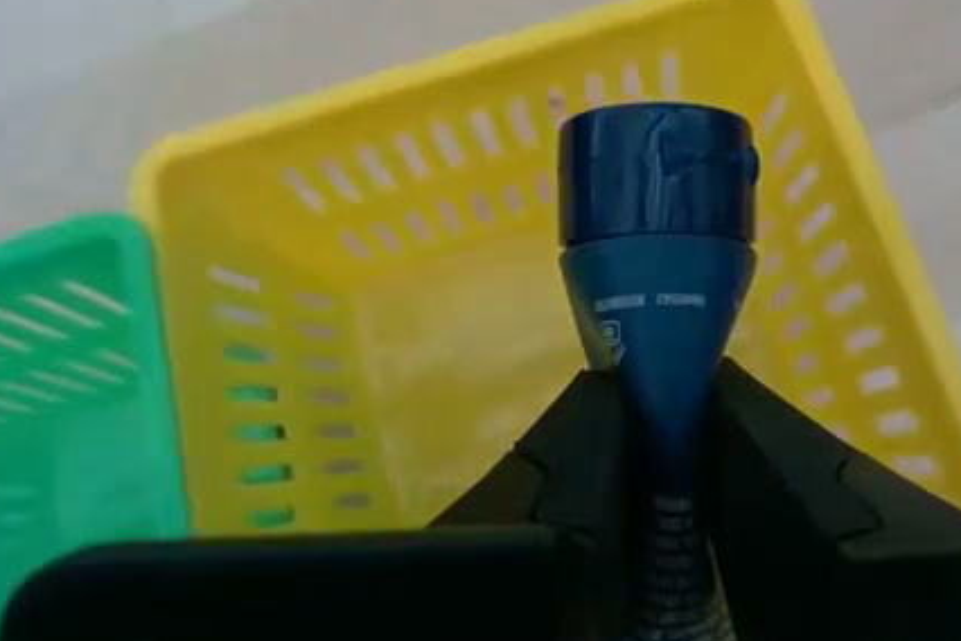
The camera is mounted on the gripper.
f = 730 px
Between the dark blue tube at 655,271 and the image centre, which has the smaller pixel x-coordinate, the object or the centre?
the centre
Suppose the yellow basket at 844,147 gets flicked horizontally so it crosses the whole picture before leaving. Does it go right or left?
left
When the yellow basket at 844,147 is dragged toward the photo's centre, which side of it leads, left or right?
left
